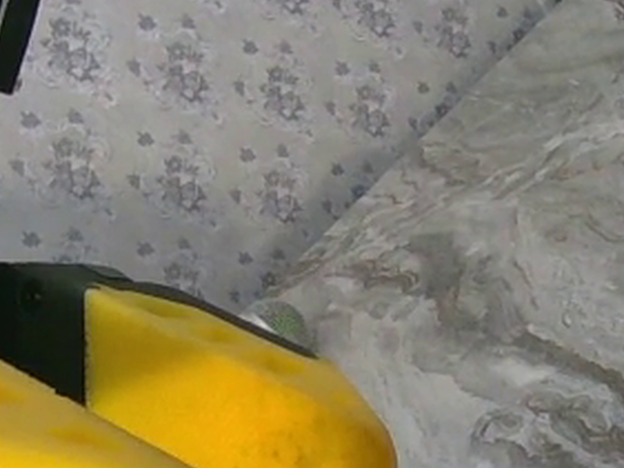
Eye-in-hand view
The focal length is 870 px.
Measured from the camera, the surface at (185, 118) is 71.3 centimeters away.
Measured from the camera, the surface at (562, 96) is 66.2 centimeters away.
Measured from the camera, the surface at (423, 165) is 71.2 centimeters away.
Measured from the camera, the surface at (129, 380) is 13.6 centimeters away.
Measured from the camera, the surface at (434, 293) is 55.6 centimeters away.
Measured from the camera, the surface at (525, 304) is 49.0 centimeters away.
